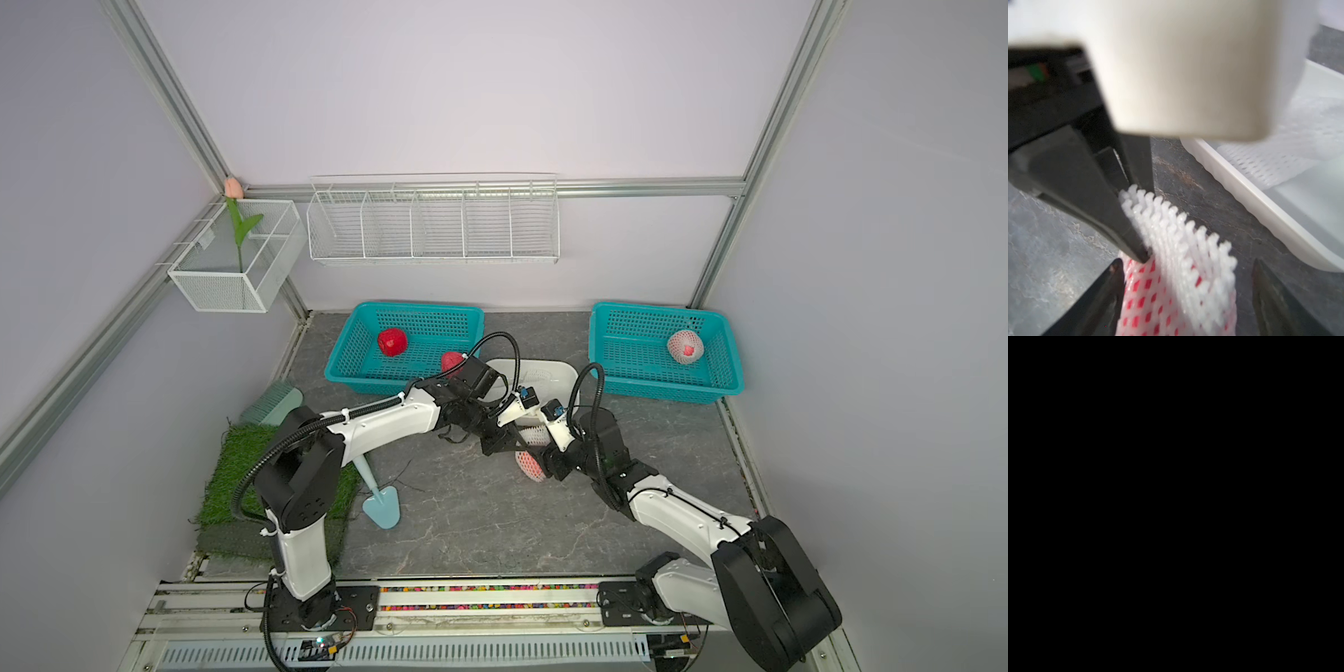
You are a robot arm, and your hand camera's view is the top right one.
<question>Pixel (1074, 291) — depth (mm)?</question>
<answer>185 mm.</answer>
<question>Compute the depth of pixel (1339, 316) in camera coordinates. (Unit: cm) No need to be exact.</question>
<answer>15 cm.</answer>
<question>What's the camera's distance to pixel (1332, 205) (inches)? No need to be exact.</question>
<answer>7 in.</answer>
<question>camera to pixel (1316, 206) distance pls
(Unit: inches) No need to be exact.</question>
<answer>7 in.</answer>
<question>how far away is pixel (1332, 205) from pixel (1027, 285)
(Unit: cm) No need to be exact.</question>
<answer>31 cm.</answer>
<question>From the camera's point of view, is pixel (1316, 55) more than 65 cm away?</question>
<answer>No.</answer>
